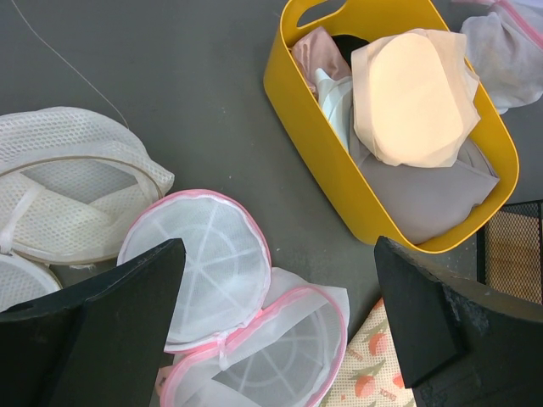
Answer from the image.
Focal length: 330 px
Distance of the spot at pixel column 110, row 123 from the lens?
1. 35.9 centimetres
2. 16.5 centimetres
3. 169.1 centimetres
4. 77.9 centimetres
1.
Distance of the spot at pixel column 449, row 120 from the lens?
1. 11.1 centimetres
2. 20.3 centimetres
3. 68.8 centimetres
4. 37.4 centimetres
4.
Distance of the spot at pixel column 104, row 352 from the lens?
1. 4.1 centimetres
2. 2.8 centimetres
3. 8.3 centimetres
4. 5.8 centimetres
3.
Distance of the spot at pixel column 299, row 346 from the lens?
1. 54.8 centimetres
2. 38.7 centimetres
2.
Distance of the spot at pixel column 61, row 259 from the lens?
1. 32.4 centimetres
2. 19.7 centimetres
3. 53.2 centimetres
1.
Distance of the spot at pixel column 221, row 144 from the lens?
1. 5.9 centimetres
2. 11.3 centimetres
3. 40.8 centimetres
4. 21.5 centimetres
3.
